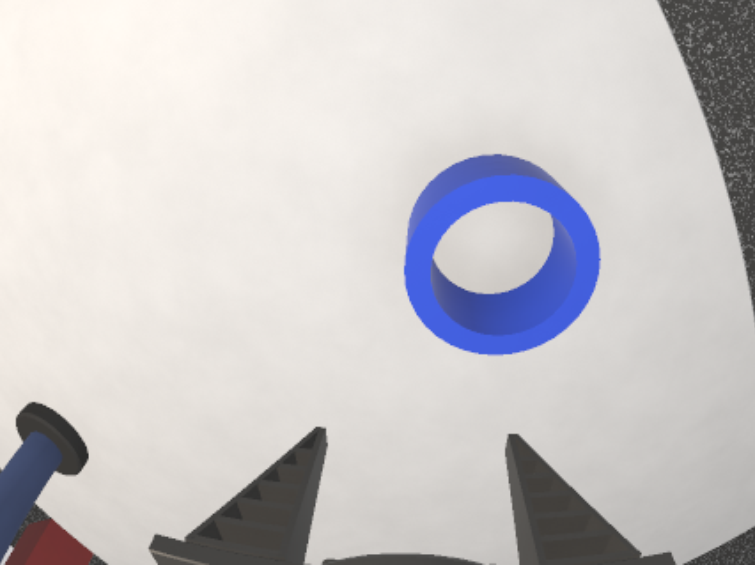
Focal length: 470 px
1. Test item: indicate whether the roll of tape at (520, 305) is located left or right of the gripper.
A: left
B: right
B: right
2. What is the point at (688, 486)'s position relative to the fingertips, in the tool frame?
A: 269 millimetres to the left, 252 millimetres down, 163 millimetres forward
B: 269 millimetres to the left, 252 millimetres up, 163 millimetres forward
C: 269 millimetres to the right, 252 millimetres up, 163 millimetres forward
D: 269 millimetres to the right, 252 millimetres down, 163 millimetres forward
D: 269 millimetres to the right, 252 millimetres down, 163 millimetres forward
3. How far do the fingertips need to slide left or right to match up with the point at (607, 216)?
A: 114 millimetres to the right
B: 114 millimetres to the left
A: 114 millimetres to the right
4. Compute the distance along the gripper's forward axis from the finger tips to the roll of tape.
A: 131 millimetres
B: 588 millimetres
C: 277 millimetres
A: 131 millimetres
5. How do I reposition the tool tip sideways and up or down so it's aimed at the point at (77, 193)?
A: 242 millimetres to the right, 53 millimetres up
B: 242 millimetres to the left, 53 millimetres up
C: 242 millimetres to the left, 53 millimetres down
D: 242 millimetres to the right, 53 millimetres down
B: 242 millimetres to the left, 53 millimetres up
